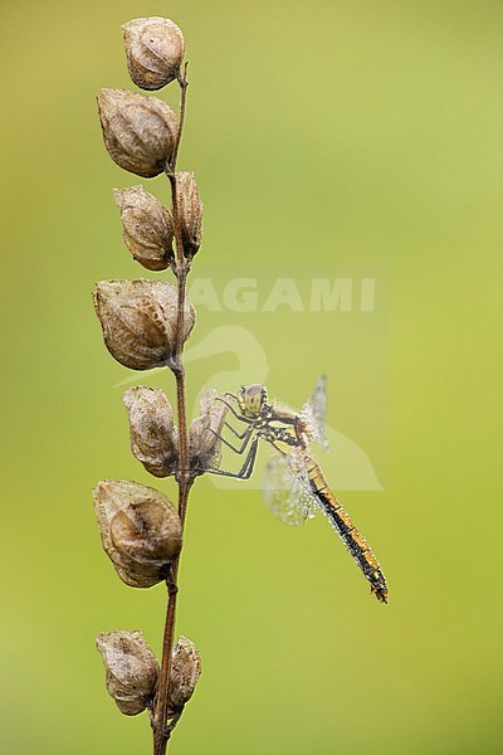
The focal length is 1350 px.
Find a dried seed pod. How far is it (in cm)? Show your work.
Pixel: (137, 530)
Edge pixels: (116, 480), (159, 581)
Apparent size = √((159 - 116)² + (581 - 480)²) = 110 px
Real size ≈ 1.2 cm
Distance from the camera = focal length · real size / apparent size = 1350 · 1.2 / 110 = 14.7 cm
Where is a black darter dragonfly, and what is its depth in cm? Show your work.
Pixel: (296, 467)
Edge pixels: (243, 386), (386, 600)
Apparent size = √((386 - 243)² + (600 - 386)²) = 257 px
Real size ≈ 3.6 cm
Distance from the camera = focal length · real size / apparent size = 1350 · 3.6 / 257 = 18.9 cm
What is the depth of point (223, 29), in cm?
26.6
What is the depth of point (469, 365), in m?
0.266
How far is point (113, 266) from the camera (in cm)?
25.7
